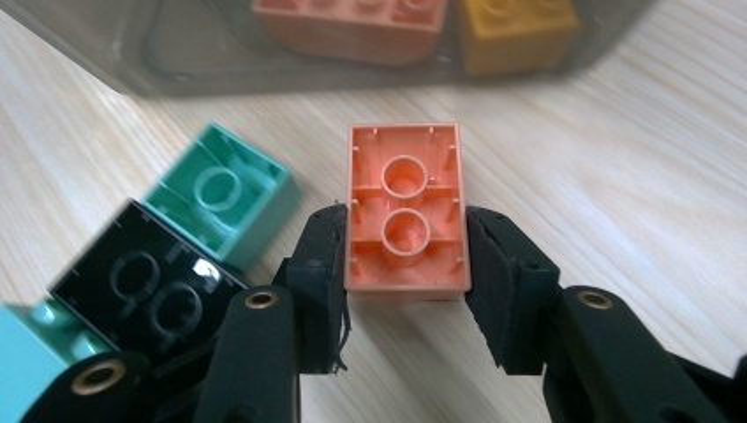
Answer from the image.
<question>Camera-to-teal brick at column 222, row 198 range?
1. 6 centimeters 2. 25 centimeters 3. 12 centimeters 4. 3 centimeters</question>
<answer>3. 12 centimeters</answer>
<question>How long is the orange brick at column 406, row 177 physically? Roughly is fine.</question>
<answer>4 centimeters</answer>
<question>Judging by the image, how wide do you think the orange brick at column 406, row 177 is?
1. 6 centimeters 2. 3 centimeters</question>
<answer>2. 3 centimeters</answer>
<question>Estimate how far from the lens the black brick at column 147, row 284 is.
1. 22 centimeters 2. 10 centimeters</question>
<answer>2. 10 centimeters</answer>
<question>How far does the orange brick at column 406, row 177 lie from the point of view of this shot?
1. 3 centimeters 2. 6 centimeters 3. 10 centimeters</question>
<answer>3. 10 centimeters</answer>
